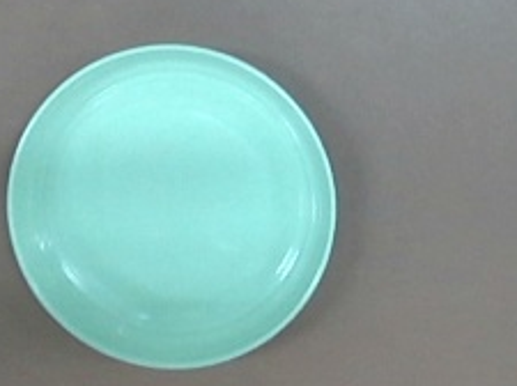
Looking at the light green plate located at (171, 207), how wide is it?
19.7 centimeters
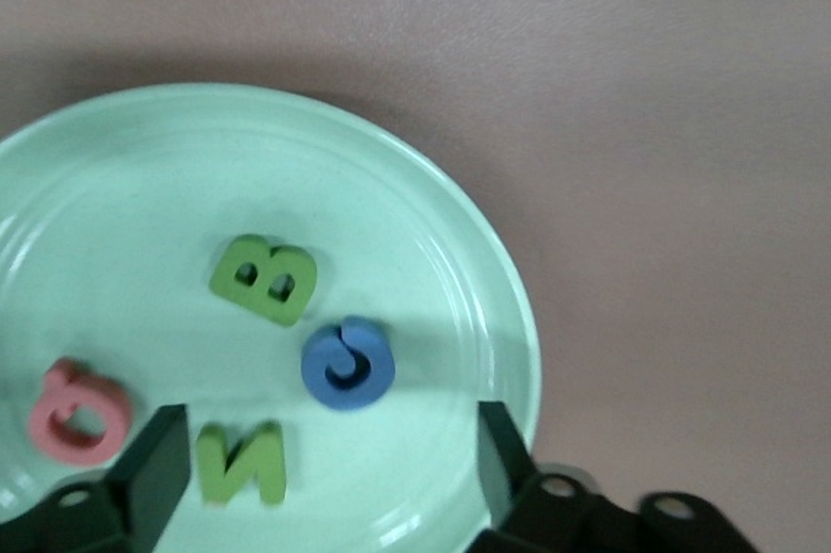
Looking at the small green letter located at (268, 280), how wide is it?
3.0 centimeters
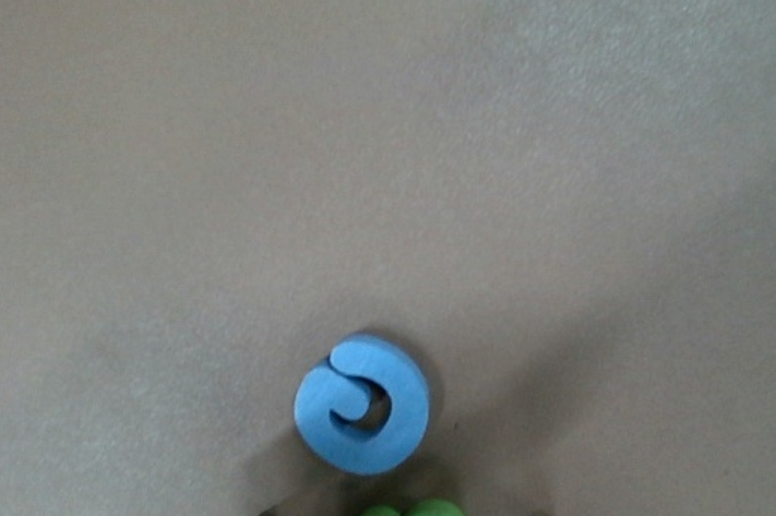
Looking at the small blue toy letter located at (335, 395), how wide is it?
3.2 centimeters
